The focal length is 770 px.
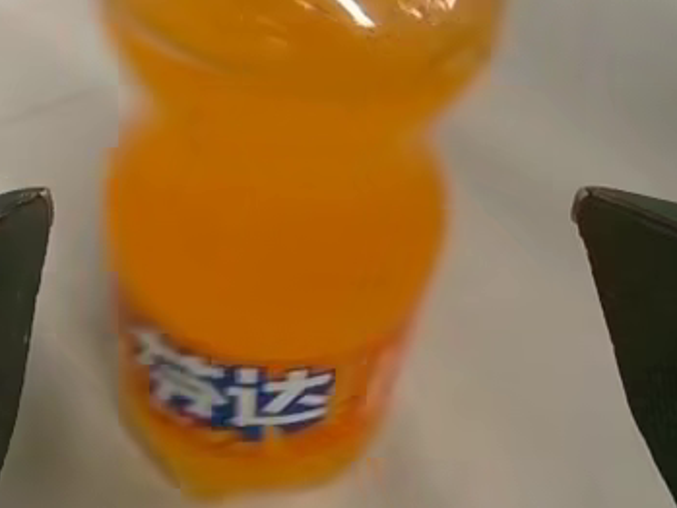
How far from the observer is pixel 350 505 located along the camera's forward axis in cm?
17.0

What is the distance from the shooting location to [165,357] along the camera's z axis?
0.131m

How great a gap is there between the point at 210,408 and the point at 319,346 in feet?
0.089

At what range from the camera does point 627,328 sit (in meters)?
0.093

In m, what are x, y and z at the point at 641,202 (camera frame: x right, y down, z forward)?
(0.036, -0.006, 0.095)

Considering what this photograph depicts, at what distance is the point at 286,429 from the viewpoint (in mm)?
139

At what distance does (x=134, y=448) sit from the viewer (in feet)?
0.559

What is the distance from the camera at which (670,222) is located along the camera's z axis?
0.086 metres

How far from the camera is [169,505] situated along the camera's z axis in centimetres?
16.4

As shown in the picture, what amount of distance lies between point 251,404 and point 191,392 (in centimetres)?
1.1

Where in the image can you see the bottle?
(301,158)

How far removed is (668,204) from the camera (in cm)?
9.3

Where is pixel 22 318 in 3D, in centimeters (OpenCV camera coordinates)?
(-3.6, 0.8, 8.6)
